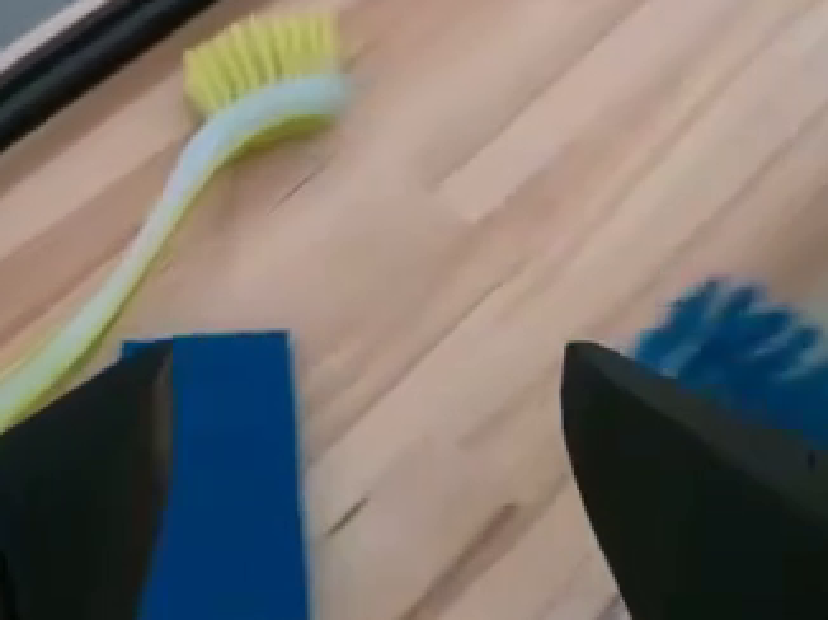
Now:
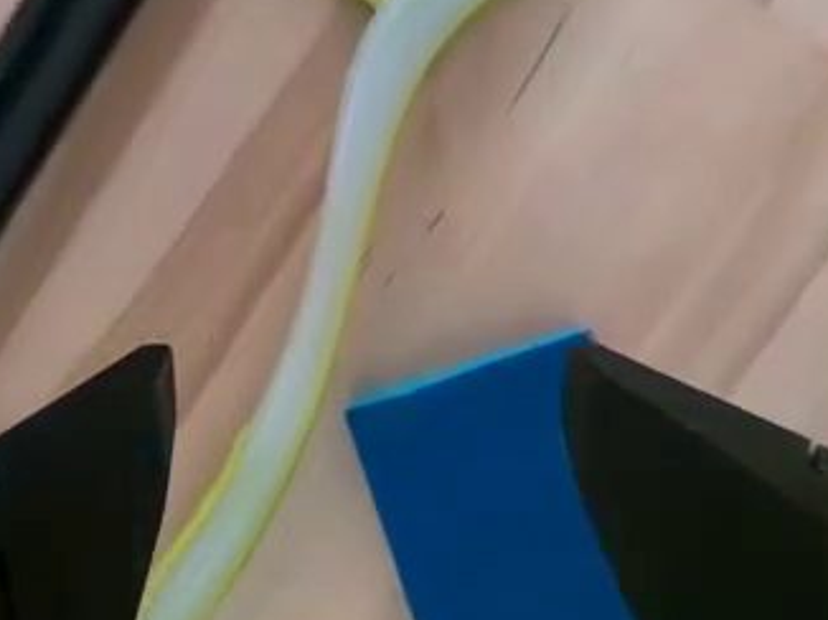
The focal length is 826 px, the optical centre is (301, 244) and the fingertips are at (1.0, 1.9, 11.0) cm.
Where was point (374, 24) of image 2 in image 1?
[204, 126]
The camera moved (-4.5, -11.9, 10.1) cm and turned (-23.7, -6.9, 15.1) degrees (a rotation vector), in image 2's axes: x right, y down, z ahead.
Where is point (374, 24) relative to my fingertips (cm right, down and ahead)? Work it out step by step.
In image 1: (204, 126)
Lens distortion: small
Without the rotation = (204, 126) rotated by (23.7, 6.9, -15.1) degrees = (216, -239)
Parallax in y = -239 − 24 = -263 px
Pixels from centre = -239 − 244 = -483 px
Depth = (focal length × move down − pixels from centre × move ahead) ÷ parallax = (826 × (-11.9) − (-483) × 10.1) ÷ (-263) = (-9829.4 − (-4878.3)) ÷ (-263) = -4951.1 ÷ (-263) = 18.8 cm
Right of the camera = (x − centre x) × depth ÷ focal length = (374 − 301) × 18.8 ÷ 826 = 1.7 cm
Down from the camera = (y − centre y) × depth ÷ focal length = (24 − 244) × 18.8 ÷ 826 = -5.0 cm
From the fingertips = (right, down, depth) − fingertips = (1.7, -5.0, 18.8) − (1.0, 1.9, 11.0) = (0.7, -6.9, 7.8) cm
Is that point where the fingertips would close? no
